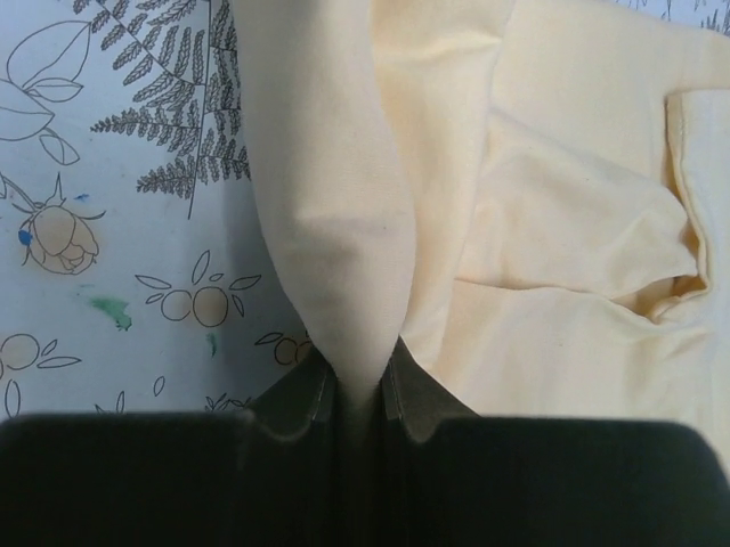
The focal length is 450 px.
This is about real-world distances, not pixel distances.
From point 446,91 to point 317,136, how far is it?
0.211ft

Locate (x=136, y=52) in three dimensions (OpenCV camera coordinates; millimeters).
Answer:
(-66, -65, 128)

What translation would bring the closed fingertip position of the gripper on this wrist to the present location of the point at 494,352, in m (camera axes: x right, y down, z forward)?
(0.052, 0.010, 0.028)

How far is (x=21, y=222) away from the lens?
0.119 metres

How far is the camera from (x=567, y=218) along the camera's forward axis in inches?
7.42

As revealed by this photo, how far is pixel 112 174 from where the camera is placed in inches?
5.01

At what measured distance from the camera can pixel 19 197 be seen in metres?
0.119

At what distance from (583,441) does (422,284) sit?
4.82 inches

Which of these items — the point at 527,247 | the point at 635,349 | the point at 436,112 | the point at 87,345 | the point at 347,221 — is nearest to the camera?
the point at 347,221

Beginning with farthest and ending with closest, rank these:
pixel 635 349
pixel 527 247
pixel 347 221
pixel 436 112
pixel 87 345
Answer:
pixel 635 349
pixel 527 247
pixel 436 112
pixel 87 345
pixel 347 221

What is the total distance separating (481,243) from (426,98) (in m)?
0.059

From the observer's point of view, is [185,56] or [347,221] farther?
[185,56]

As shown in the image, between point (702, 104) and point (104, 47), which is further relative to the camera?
point (702, 104)

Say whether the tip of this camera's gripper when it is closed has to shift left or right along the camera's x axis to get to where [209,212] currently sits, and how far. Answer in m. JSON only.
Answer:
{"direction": "left", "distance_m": 0.047}

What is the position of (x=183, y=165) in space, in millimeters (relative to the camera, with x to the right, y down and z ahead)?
(-55, -34, 135)

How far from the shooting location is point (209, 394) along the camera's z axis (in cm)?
14.3

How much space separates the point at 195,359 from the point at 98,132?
0.072 m

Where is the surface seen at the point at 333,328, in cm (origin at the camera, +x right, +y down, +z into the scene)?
(-0.7, 1.2, 10.6)

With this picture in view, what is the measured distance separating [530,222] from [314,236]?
4.41 inches

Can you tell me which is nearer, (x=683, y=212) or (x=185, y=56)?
(x=185, y=56)

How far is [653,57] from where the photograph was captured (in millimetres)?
212

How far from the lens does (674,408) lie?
218 mm

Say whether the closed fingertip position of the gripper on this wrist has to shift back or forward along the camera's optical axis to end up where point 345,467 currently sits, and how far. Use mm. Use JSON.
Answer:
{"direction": "back", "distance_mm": 47}

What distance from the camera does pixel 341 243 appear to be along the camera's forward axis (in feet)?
0.342

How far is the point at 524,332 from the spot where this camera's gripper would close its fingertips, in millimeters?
75

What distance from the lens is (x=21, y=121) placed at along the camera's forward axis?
11.8cm
